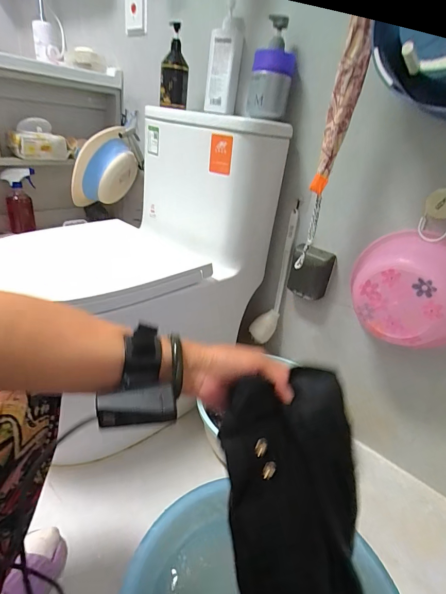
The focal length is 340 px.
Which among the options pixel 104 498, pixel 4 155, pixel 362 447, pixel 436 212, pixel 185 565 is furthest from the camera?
pixel 4 155

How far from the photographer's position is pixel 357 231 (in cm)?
79.7

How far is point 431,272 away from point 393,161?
0.765ft

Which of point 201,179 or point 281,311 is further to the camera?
point 281,311

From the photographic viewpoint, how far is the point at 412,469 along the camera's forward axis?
0.859m

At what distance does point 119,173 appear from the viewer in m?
1.124

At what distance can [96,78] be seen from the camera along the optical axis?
1105mm

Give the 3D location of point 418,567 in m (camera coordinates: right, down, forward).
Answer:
(0.395, 0.547, 0.690)

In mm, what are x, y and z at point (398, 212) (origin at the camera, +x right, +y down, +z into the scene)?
(385, -186, 749)

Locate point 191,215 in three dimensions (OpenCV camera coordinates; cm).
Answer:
(-8.6, -22.5, 94.5)

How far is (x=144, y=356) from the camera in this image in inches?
13.07

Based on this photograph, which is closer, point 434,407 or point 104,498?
point 104,498

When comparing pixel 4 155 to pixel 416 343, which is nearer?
pixel 416 343

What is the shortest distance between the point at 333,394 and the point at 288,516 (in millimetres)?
138

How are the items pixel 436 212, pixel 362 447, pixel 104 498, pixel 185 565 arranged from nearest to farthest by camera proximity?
pixel 185 565 → pixel 436 212 → pixel 104 498 → pixel 362 447

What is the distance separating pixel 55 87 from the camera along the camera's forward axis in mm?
1082

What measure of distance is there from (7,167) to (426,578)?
4.827ft

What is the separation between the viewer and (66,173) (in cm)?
112.0

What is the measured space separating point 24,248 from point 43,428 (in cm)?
56.1

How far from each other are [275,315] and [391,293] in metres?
0.369

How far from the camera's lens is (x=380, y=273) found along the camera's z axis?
2.157 feet

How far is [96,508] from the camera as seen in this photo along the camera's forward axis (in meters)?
0.709

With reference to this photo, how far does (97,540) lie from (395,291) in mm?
746
